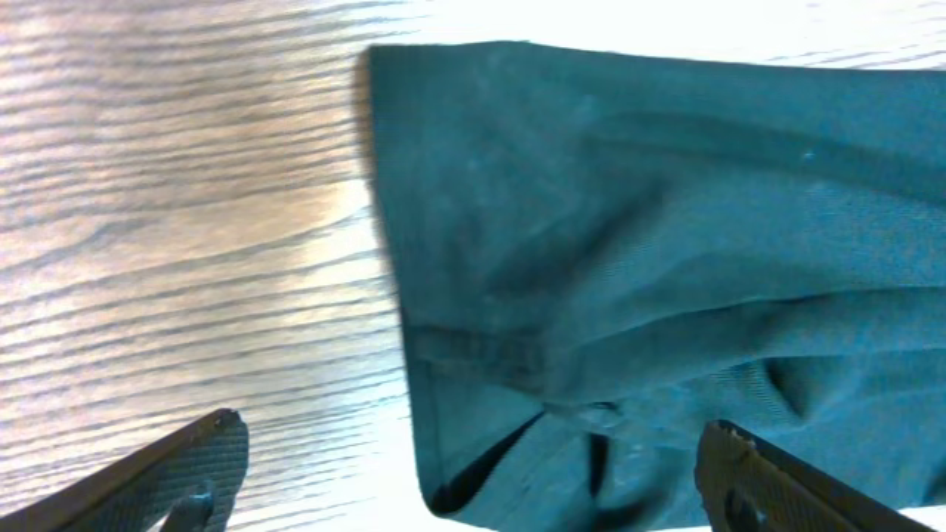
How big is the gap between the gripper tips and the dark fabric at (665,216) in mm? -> 118
